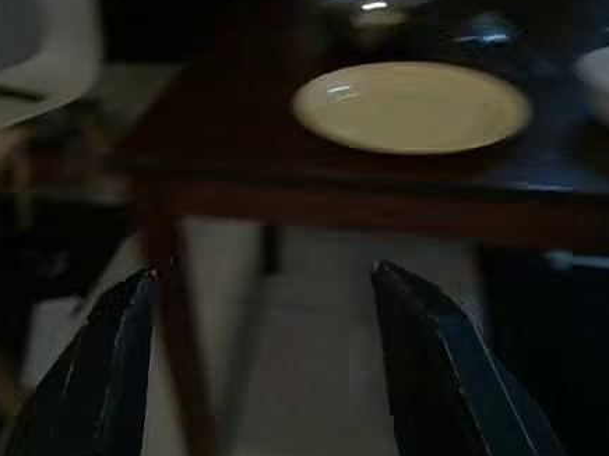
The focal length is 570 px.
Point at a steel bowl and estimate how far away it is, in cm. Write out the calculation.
Position in the image: (369, 9)
Endpoints: (322, 17), (429, 4)
Span in pixels = sqrt((429 - 322)^2 + (17 - 4)^2) = 108 px
Physical span: about 12.8 cm
Depth = focal length * physical span / span in pixels = 570 * 12.8 / 108 = 67.6 cm
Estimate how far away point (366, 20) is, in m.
0.658
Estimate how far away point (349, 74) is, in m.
0.604
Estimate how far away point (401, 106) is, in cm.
56.9
